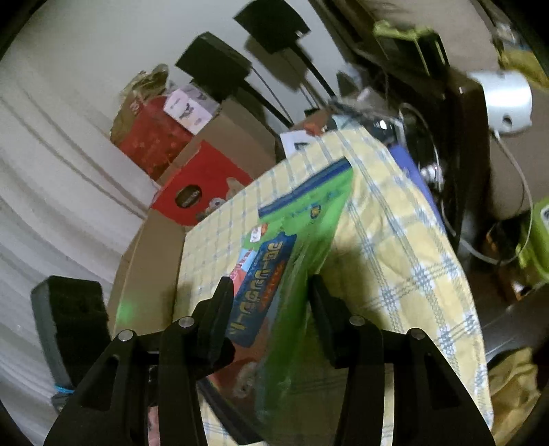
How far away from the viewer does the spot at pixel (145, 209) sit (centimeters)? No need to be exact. I'd say 67 cm.
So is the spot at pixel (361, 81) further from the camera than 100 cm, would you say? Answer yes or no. no
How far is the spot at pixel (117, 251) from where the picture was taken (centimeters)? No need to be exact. 51 cm from the camera.
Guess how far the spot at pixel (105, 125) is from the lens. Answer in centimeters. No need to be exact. Roughly 57 cm.
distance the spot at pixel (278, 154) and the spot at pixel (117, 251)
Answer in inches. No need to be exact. 25 in or so.
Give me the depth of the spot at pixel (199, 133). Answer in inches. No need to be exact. 23 in, roughly.
